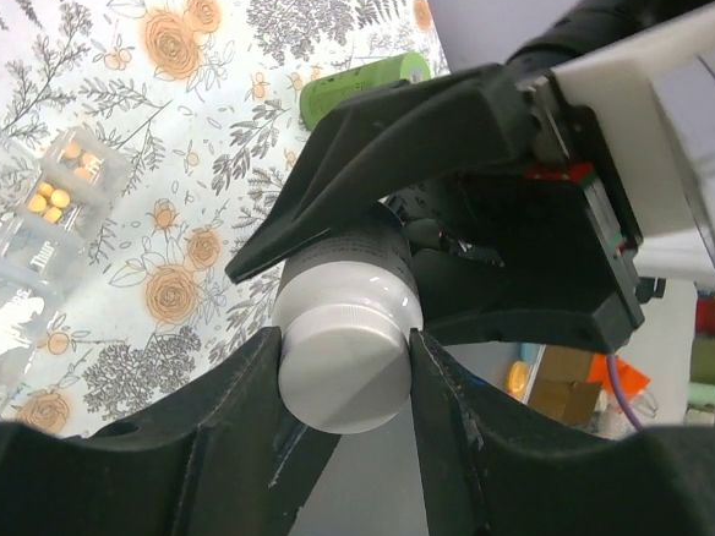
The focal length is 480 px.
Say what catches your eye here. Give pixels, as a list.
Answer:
- clear pill-box [23, 271]

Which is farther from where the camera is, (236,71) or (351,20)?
(351,20)

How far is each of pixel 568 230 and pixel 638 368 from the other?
8.507 ft

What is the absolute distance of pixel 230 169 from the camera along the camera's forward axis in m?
0.370

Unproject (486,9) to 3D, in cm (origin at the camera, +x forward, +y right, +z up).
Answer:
(61.5, 16.4, 32.8)

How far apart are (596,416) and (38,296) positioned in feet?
7.279

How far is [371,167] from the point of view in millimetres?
145

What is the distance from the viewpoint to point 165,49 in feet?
1.067

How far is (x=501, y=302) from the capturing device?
0.550 ft

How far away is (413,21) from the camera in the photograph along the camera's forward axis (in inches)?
22.51

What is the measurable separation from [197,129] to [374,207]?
214 millimetres

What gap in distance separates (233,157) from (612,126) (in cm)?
29.9

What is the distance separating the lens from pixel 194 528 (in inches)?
2.60

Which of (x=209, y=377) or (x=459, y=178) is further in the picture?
(x=459, y=178)

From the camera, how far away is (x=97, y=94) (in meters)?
0.290

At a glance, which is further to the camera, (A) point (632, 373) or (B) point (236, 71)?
(A) point (632, 373)

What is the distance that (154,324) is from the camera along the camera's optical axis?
0.322 metres

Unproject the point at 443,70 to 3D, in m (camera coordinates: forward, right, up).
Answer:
(0.636, 0.113, 0.259)
